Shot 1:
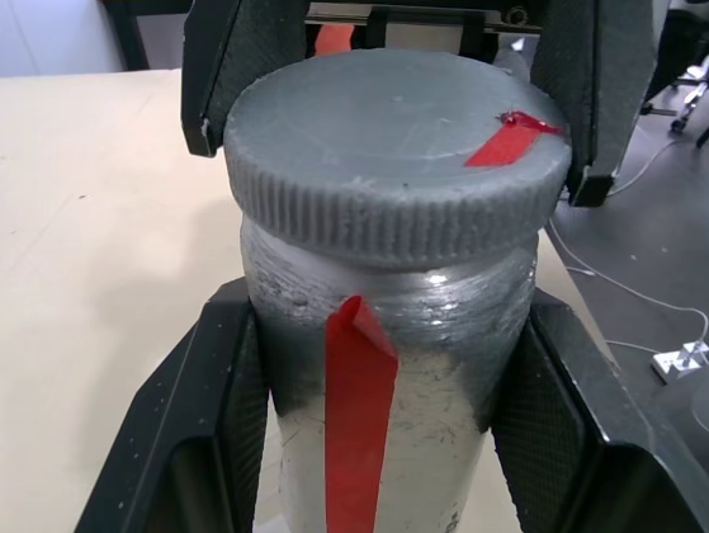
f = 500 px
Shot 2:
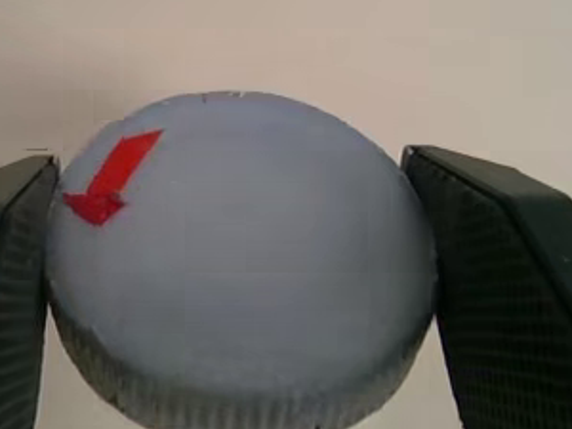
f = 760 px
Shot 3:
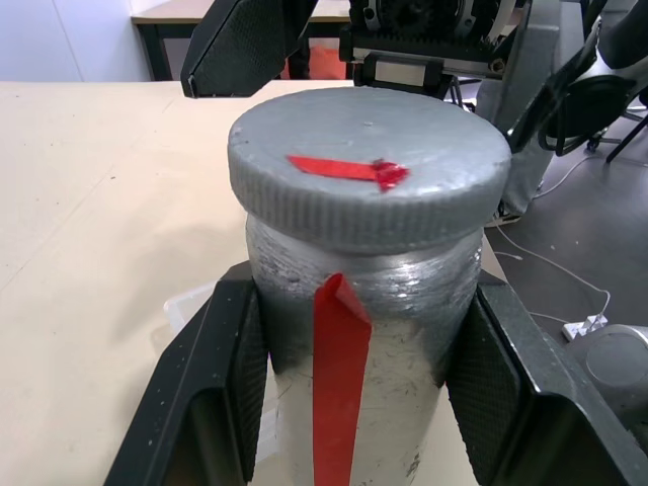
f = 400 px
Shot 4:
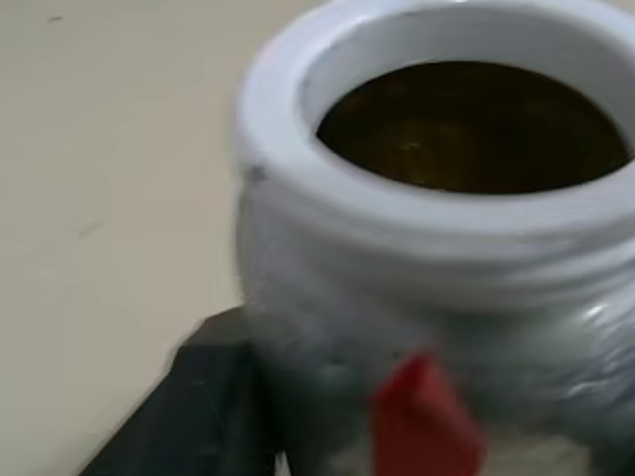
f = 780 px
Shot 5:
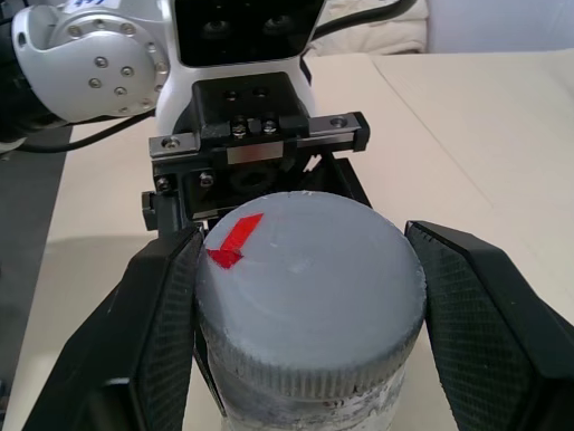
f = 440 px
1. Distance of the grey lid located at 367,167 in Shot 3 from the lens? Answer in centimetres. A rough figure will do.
It's 6 cm away.
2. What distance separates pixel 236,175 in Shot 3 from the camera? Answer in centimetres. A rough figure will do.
It's about 6 cm away.
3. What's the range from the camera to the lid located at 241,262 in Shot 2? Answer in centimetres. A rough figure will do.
Roughly 8 cm.
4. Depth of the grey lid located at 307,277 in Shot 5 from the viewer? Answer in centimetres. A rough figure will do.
The grey lid located at 307,277 in Shot 5 sits about 9 cm away.
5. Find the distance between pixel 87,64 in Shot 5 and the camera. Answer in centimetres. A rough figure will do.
19 cm from the camera.
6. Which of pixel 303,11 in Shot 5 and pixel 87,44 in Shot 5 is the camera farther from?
I'd go with pixel 87,44 in Shot 5.
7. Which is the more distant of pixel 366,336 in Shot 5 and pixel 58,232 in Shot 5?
The farther one is pixel 58,232 in Shot 5.
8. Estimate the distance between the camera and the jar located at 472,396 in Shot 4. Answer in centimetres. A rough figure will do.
About 6 cm.
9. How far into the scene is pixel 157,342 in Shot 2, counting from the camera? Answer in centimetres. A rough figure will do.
8 cm, roughly.
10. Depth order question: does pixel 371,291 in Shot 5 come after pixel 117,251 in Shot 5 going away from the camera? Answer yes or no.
no
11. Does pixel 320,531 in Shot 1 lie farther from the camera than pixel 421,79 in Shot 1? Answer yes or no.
yes
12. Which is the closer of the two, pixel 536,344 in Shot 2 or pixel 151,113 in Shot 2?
Pixel 536,344 in Shot 2.
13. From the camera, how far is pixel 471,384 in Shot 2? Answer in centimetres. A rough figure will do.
9 cm.
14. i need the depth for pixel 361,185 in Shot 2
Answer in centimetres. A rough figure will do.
9 cm, roughly.
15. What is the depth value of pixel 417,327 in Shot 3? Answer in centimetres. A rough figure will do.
Maybe 7 cm.
